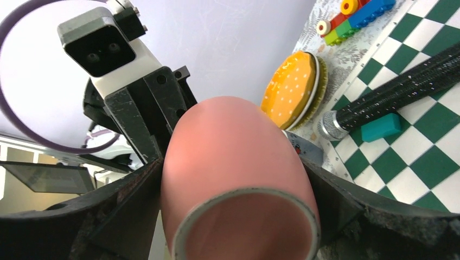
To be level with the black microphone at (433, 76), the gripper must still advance 12.9 centimeters.
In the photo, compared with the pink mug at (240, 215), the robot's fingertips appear higher.
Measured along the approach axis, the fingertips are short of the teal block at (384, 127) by 12.7 centimeters.
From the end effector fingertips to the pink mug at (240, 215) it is 6.4 centimeters.
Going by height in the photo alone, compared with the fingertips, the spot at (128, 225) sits lower.
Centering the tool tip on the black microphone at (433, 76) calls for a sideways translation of 22.2 centimeters right.
